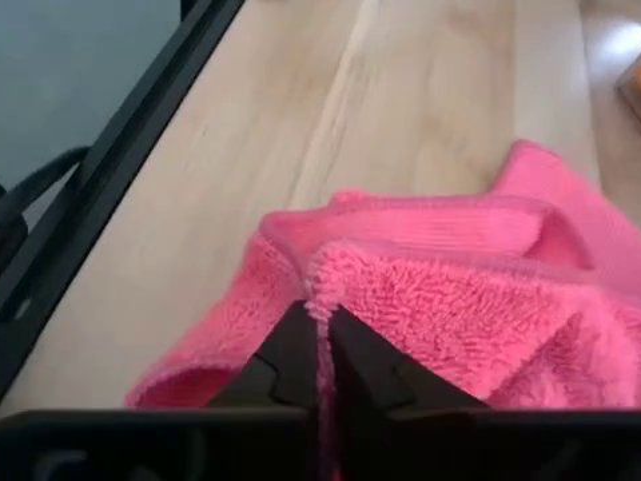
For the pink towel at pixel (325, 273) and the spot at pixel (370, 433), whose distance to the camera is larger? The pink towel at pixel (325, 273) lies farther out.
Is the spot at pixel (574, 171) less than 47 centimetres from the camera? Yes
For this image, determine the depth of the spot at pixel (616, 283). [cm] The depth is 17.1 centimetres.
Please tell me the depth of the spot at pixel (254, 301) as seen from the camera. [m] 0.123 metres, roughly.
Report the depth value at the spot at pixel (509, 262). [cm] It's about 13.6 centimetres away.
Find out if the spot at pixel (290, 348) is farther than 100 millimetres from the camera No
